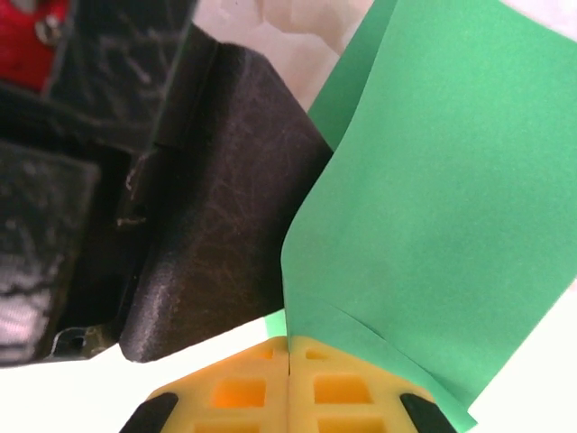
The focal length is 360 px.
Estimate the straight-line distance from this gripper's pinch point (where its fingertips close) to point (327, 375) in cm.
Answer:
2.4

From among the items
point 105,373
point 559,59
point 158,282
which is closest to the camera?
point 158,282

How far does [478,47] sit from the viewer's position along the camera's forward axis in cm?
10.1

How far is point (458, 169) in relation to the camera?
107 millimetres

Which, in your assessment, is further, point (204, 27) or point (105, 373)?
point (105, 373)

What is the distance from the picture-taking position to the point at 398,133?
106 mm

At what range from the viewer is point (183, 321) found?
66 millimetres

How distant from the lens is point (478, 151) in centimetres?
10.5

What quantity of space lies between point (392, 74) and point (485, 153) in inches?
1.44

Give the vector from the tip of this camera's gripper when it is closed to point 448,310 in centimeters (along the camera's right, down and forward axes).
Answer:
(5.1, -0.6, 2.0)

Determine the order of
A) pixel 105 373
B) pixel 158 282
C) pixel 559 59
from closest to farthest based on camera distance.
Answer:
pixel 158 282
pixel 559 59
pixel 105 373

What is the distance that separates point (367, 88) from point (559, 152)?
59 mm

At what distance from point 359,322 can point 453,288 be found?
33mm

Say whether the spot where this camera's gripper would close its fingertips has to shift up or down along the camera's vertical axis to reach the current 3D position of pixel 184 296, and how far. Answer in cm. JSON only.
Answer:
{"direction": "up", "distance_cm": 2.2}

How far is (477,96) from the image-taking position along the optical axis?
103 mm

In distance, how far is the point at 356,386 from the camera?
7.0cm

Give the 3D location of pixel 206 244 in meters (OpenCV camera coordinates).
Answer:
(-0.014, 0.004, 0.062)

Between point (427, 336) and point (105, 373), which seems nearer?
point (427, 336)

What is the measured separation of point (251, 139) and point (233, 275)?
0.092 ft

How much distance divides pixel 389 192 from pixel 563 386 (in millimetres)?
87

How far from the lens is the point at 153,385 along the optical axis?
13.9cm

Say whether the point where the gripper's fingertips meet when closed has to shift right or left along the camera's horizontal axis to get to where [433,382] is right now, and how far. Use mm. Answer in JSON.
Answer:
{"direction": "right", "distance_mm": 47}

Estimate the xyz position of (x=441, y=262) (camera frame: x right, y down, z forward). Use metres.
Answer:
(0.048, 0.013, 0.111)

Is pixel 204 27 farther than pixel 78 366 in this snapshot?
No

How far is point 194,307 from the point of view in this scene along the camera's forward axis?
0.067m

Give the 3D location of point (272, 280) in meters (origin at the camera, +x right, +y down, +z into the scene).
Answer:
(-0.004, 0.014, 0.084)
